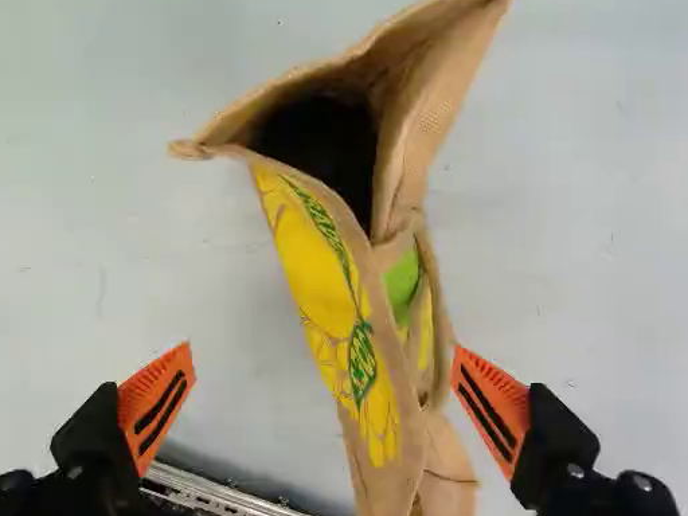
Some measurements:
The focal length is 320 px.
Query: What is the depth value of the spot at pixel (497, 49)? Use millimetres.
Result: 483 mm or so.
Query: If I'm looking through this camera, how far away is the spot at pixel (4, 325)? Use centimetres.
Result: Estimated at 49.7 cm.
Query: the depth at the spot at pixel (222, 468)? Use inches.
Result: Around 21.9 in.
